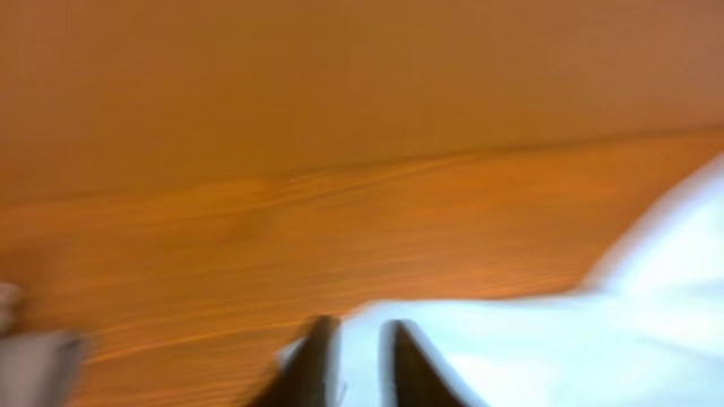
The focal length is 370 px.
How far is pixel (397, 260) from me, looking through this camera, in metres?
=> The camera is separated from pixel (397, 260) by 0.307 m.
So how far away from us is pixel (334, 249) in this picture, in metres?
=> Along the camera's viewing axis, pixel (334, 249) is 0.316 m out.
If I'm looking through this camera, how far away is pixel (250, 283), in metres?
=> Along the camera's viewing axis, pixel (250, 283) is 0.297 m out.
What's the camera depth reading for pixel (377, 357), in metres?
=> Measured from the camera, pixel (377, 357) is 0.255 m away.
